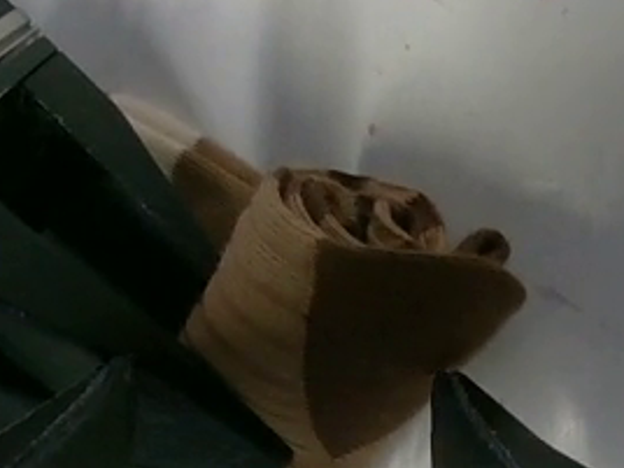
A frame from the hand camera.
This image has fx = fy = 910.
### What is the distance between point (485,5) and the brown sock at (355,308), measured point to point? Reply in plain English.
Roughly 6.6 centimeters.

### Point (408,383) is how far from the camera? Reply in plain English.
Somewhere near 15.8 centimeters.

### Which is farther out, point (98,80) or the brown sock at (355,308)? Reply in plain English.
The farther one is point (98,80).

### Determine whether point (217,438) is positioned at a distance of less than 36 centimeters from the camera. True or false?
True.

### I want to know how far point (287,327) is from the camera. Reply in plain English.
The camera is 15.0 centimeters from point (287,327).

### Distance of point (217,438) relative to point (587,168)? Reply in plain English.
Roughly 8.2 centimeters in a straight line.

